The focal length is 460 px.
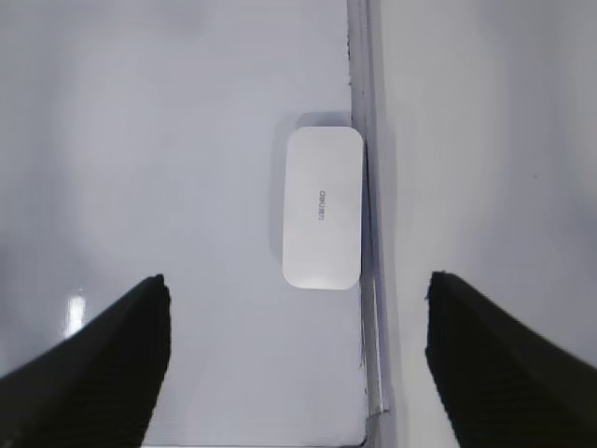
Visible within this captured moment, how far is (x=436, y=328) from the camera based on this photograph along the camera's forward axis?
112 millimetres

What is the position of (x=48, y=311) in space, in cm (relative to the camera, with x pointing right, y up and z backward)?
(-22.4, -9.3, -41.0)

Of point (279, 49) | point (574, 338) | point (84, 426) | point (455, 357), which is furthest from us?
point (279, 49)

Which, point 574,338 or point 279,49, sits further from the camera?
point 279,49

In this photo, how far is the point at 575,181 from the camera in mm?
375

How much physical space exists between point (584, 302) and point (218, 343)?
0.974 feet

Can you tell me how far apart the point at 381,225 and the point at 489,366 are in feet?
1.01

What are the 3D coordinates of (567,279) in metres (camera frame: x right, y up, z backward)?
(0.213, -0.058, -0.368)

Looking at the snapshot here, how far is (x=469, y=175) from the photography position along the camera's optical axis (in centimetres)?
38.6

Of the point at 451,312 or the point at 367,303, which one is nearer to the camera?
the point at 451,312

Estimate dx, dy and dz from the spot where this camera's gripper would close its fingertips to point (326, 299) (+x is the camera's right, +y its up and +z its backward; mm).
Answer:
(23, -51, -259)

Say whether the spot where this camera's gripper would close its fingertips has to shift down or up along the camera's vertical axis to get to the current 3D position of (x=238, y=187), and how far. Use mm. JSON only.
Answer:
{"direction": "up", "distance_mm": 43}

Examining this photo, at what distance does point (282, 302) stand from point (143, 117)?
8.32 inches

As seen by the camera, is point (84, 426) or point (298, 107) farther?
point (298, 107)

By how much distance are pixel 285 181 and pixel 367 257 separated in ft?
0.31

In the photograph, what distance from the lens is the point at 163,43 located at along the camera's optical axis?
1.405 ft

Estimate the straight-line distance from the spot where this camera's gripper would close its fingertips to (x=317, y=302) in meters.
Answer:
0.27

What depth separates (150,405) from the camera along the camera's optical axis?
0.11 m

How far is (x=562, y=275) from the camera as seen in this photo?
0.37m

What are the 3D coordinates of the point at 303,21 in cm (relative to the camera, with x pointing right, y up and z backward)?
(0.3, 16.7, -41.5)

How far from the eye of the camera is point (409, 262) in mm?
383

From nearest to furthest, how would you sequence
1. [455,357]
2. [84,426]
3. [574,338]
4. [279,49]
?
[84,426] → [455,357] → [574,338] → [279,49]

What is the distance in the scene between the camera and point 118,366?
0.300ft

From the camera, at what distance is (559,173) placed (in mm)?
377

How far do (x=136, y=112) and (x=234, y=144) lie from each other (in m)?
0.10

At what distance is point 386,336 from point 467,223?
0.378 ft

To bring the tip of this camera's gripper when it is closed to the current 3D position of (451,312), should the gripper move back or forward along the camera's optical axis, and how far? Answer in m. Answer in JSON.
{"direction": "back", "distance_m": 0.020}
